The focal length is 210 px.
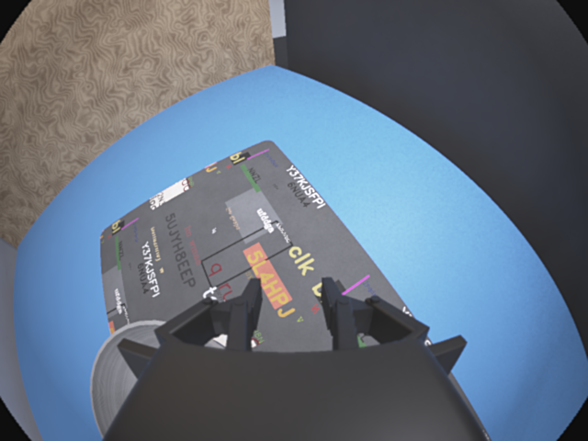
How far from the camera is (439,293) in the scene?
17.1cm

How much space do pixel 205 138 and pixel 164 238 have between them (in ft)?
0.586

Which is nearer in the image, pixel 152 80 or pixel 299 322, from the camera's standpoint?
pixel 299 322

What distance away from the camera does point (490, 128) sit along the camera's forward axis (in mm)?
214

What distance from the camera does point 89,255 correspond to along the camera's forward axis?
20.7cm

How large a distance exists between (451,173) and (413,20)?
0.264 metres

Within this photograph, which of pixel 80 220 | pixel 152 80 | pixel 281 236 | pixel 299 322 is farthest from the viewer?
pixel 152 80

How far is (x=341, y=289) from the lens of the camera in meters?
0.182

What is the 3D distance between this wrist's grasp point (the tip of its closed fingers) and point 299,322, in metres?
0.071

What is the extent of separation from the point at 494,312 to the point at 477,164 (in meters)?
0.257

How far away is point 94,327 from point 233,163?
0.292 metres

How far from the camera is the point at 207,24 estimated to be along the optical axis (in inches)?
11.60

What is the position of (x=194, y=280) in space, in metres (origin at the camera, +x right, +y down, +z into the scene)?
(-0.099, 0.060, 0.191)

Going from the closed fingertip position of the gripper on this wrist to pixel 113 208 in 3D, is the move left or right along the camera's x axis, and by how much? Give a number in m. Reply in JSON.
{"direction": "left", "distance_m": 0.279}

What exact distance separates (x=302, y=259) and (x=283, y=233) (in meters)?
0.034

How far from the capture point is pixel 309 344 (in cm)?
15.9

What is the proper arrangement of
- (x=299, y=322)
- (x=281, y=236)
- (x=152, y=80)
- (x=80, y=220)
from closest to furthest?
(x=299, y=322) < (x=281, y=236) < (x=80, y=220) < (x=152, y=80)

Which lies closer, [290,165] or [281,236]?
[281,236]

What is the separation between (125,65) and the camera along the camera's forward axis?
0.824ft

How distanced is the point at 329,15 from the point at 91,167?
0.624m

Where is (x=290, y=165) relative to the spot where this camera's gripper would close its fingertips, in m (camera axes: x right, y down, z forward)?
(-0.003, -0.108, 0.143)

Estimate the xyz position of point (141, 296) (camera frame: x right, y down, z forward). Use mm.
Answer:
(-167, 83, 181)

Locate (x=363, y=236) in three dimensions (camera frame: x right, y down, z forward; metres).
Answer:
(0.071, 0.016, 0.209)

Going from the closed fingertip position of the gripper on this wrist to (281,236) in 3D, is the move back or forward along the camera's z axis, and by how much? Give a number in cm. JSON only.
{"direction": "forward", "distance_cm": 9.4}

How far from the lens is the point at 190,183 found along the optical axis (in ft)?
0.842

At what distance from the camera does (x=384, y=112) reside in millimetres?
387
